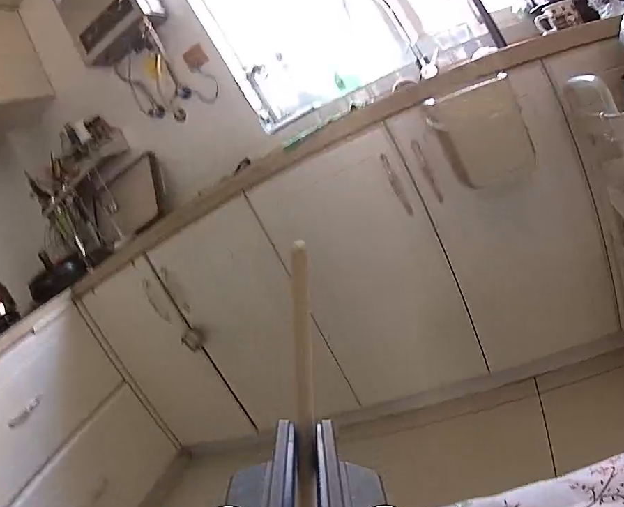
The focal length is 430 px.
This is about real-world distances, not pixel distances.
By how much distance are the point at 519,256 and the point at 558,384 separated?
1.161ft

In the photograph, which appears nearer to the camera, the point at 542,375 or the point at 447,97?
the point at 447,97

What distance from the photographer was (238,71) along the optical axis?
1.476 meters

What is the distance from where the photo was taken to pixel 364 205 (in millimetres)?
948

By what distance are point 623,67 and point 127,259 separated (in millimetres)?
1358

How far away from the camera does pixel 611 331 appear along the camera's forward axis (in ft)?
2.819

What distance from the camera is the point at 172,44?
1463 mm

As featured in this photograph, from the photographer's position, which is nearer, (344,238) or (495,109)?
(495,109)

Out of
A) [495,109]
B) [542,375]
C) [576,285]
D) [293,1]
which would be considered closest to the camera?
[495,109]

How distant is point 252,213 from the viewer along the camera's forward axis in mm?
1029

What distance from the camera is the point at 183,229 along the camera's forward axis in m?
1.092

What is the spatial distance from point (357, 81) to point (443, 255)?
2.526 feet

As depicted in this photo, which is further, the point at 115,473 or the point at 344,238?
the point at 115,473

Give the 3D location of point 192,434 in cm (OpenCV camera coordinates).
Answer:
(-42.2, 62.2, 136.8)

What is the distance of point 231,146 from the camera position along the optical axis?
155.2cm

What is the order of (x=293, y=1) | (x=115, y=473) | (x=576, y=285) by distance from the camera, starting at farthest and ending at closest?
(x=293, y=1), (x=115, y=473), (x=576, y=285)

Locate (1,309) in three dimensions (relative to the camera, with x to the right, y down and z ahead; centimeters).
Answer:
(-107.4, 14.4, 119.9)

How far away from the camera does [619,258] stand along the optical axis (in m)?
0.749

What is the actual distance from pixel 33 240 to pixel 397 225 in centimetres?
170.0

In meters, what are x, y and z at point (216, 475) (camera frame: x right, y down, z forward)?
(-0.318, 0.721, 1.249)

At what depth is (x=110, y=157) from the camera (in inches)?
64.07

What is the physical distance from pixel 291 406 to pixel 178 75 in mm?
1268

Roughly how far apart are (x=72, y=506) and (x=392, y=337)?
1.038 metres
